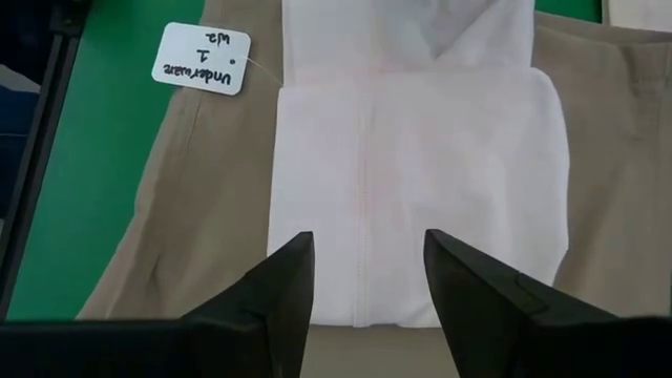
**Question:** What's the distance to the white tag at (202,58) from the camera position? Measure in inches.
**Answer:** about 7.3 in

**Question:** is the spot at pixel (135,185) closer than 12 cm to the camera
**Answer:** no

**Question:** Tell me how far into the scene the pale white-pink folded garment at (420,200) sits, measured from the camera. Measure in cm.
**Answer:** about 16.2 cm

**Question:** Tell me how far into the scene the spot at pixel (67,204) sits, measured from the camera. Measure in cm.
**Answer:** about 24.6 cm

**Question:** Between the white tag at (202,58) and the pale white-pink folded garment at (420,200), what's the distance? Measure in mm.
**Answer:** about 140 mm

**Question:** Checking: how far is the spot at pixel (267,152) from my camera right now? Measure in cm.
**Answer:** about 17.8 cm

